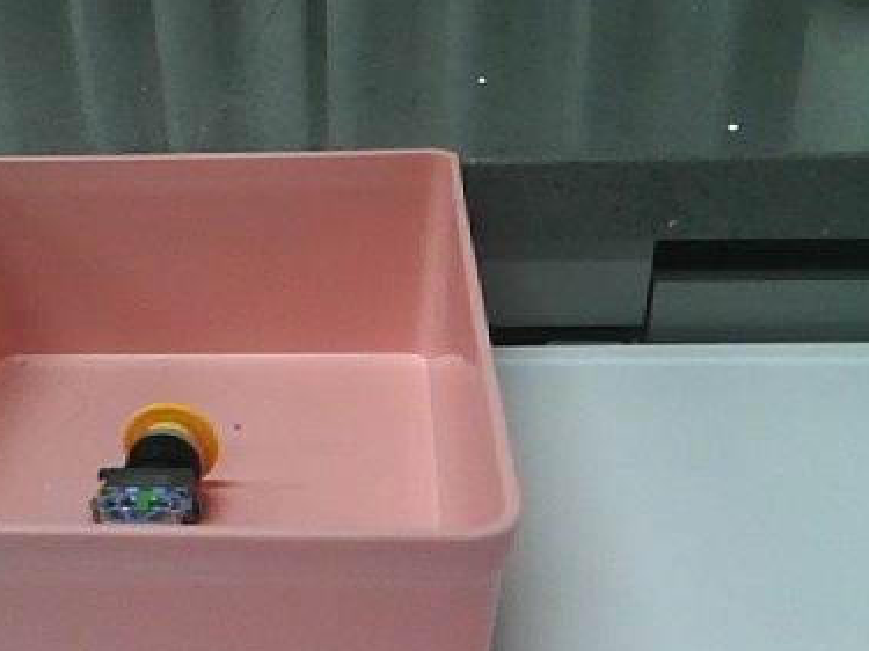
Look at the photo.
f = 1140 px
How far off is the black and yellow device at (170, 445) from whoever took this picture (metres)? about 0.435 meters
